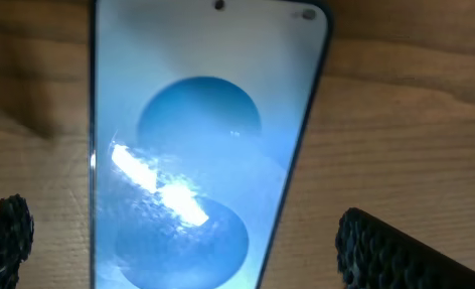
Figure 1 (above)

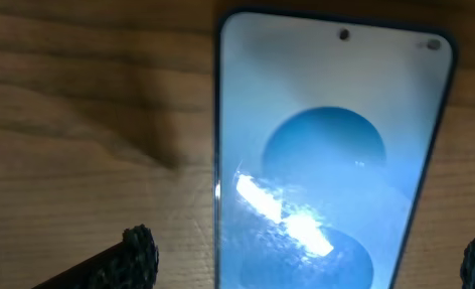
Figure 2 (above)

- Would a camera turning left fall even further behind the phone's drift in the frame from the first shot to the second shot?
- Yes.
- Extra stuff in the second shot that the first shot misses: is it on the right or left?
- Left.
